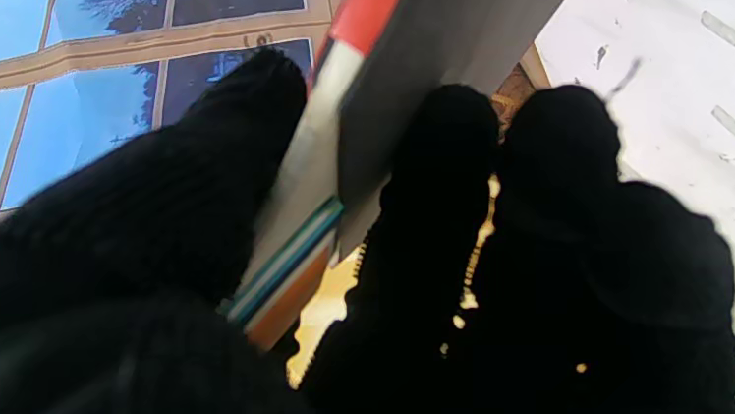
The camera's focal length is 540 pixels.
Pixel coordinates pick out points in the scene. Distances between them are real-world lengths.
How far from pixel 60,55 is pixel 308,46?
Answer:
~39.6 centimeters
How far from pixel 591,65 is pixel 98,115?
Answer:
~61.6 centimeters
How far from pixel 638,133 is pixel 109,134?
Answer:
~61.7 centimeters
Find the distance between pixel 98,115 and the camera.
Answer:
It's about 71.1 centimeters away.
